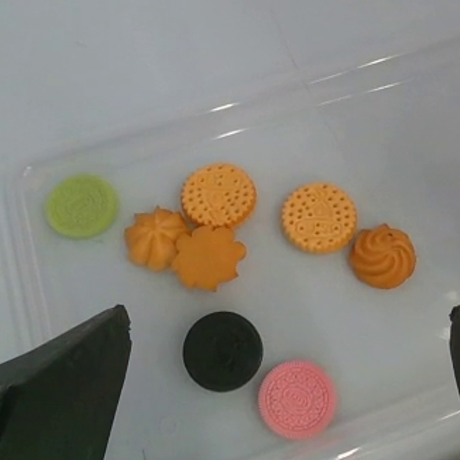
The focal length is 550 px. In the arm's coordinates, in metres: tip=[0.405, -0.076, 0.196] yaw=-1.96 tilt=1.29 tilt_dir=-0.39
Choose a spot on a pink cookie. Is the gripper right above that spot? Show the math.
Pink cookie: at (297, 398)
Where the gripper would land: (292, 412)
Error right in the picture ≈ 0.003 m
Error up in the picture ≈ 0.008 m
Picture right, in the arm's axes = (cos(yaw), sin(yaw)) = (cos(-1.96), sin(-1.96)) = (-0.379, -0.925)
Picture up, in the arm's axes = (-sin(yaw), cos(yaw)) = (0.925, -0.379)
Move = error right * picture right + error up * picture up = 0.003 * (-0.379, -0.925) + 0.008 * (0.925, -0.379) = (0.006, -0.006) m
Target = tip + move = (0.405, -0.076) + (0.006, -0.006) = (0.411, -0.082) m
Length of the move = sqrt(0.006^2 + (-0.006)^2) = 0.008 m
Lined up (within 0.02 m)? 0.008 < 0.02, so yes
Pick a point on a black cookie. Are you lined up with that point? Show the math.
Black cookie: at (222, 346)
Where the gripper would land: (292, 412)
Error right in the picture ≈ -0.039 m
Error up in the picture ≈ 0.036 m
Picture right, in the arm's axes = (cos(yaw), sin(yaw)) = (cos(-1.96), sin(-1.96)) = (-0.379, -0.925)
Picture up, in the arm's axes = (-sin(yaw), cos(yaw)) = (0.925, -0.379)
Move = error right * picture right + error up * picture up = -0.039 * (-0.379, -0.925) + 0.036 * (0.925, -0.379) = (0.048, 0.022) m
Target = tip + move = (0.405, -0.076) + (0.048, 0.022) = (0.453, -0.054) m
Length of the move = sqrt(0.048^2 + 0.022^2) = 0.053 m
Lined up (within 0.02 m)? 0.053 >= 0.02, so no
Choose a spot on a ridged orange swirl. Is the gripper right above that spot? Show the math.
Ridged orange swirl: at (381, 257)
Where the gripper would land: (292, 412)
Error right in the picture ≈ 0.056 m
Error up in the picture ≈ 0.091 m
Picture right, in the arm's axes = (cos(yaw), sin(yaw)) = (cos(-1.96), sin(-1.96)) = (-0.379, -0.925)
Picture up, in the arm's axes = (-sin(yaw), cos(yaw)) = (0.925, -0.379)
Move = error right * picture right + error up * picture up = 0.056 * (-0.379, -0.925) + 0.091 * (0.925, -0.379) = (0.063, -0.086) m
Target = tip + move = (0.405, -0.076) + (0.063, -0.086) = (0.468, -0.162) m
Length of the move = sqrt(0.063^2 + (-0.086)^2) = 0.107 m
Lined up (within 0.02 m)? 0.107 >= 0.02, so no
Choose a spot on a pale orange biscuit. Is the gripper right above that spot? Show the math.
Pale orange biscuit: at (319, 218)
Where the gripper would land: (292, 412)
Error right in the picture ≈ 0.018 m
Error up in the picture ≈ 0.119 m
Picture right, in the arm's axes = (cos(yaw), sin(yaw)) = (cos(-1.96), sin(-1.96)) = (-0.379, -0.925)
Picture up, in the arm's axes = (-sin(yaw), cos(yaw)) = (0.925, -0.379)
Move = error right * picture right + error up * picture up = 0.018 * (-0.379, -0.925) + 0.119 * (0.925, -0.379) = (0.103, -0.062) m
Target = tip + move = (0.405, -0.076) + (0.103, -0.062) = (0.508, -0.138) m
Length of the move = sqrt(0.103^2 + (-0.062)^2) = 0.120 m
Lined up (within 0.02 m)? 0.120 >= 0.02, so no
